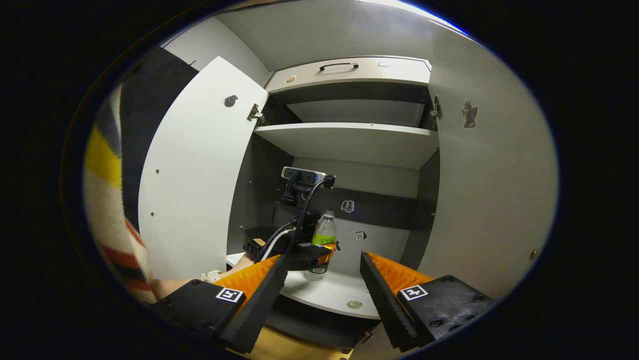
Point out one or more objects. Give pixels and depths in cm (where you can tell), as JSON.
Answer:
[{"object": "shelf", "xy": [349, 142], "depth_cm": 39.5}, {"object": "small round coaster", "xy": [355, 304]}, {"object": "bottle", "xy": [323, 240]}]

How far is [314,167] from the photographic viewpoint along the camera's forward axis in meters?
0.59

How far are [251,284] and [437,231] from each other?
0.25m

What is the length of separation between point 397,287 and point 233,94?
0.49 meters

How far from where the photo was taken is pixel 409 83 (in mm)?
271

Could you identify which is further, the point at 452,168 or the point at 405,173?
the point at 405,173

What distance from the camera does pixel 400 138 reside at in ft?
0.99

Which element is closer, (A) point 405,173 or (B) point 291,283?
(B) point 291,283

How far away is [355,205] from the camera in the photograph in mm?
506

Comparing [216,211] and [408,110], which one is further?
[408,110]

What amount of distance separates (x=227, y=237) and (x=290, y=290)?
240 mm

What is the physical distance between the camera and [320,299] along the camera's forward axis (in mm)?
289

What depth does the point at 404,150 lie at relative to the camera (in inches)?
13.90

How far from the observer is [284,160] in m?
0.58

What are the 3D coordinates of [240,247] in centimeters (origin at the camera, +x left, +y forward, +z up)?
(25.7, 42.9, -22.9)

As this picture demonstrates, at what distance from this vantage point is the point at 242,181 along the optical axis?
416 millimetres

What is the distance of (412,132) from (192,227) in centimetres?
53.5

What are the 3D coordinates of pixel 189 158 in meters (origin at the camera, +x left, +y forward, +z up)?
(0.279, 0.251, 0.062)
